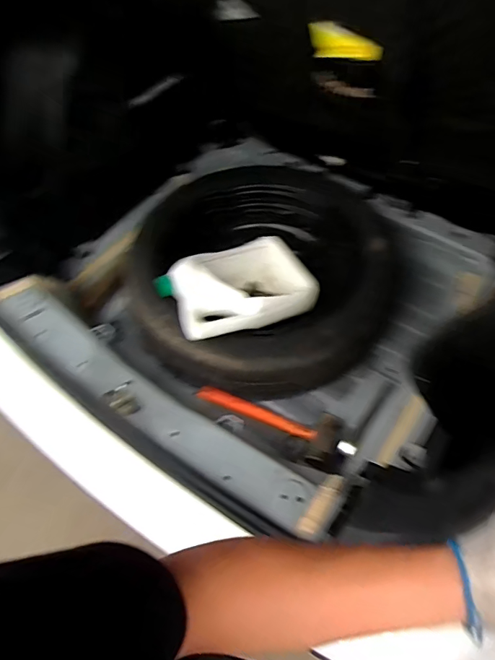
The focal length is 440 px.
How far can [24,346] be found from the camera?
0.89 meters

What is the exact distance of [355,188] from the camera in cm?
128.6

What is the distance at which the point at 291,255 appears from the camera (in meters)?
1.08

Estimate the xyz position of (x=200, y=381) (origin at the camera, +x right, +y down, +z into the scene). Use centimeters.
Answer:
(-11.0, 12.2, 104.1)

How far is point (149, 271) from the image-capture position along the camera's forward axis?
1.15 m

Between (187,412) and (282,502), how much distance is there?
0.25 meters

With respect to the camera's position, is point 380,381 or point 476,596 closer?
point 476,596

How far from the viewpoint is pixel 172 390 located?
41.08 inches

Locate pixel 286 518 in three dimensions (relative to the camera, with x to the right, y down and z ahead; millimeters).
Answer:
(62, 298, 695)

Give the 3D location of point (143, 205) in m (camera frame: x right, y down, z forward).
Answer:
(-0.309, -0.371, 1.314)

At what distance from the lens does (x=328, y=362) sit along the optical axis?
95.0 centimetres

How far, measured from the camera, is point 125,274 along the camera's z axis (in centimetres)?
112.0

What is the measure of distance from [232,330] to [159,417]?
0.790 feet

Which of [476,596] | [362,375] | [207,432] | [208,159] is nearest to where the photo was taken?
[476,596]

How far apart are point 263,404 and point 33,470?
1025 millimetres

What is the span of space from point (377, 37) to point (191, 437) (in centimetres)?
82.9

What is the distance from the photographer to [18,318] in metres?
0.93

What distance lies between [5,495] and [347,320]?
135.8 centimetres

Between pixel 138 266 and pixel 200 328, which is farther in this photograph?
pixel 138 266

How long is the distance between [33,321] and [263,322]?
0.48 m

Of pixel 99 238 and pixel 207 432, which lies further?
pixel 99 238

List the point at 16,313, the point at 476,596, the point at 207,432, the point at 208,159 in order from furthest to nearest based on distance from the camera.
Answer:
the point at 208,159
the point at 16,313
the point at 207,432
the point at 476,596

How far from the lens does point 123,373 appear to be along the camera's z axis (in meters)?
1.03
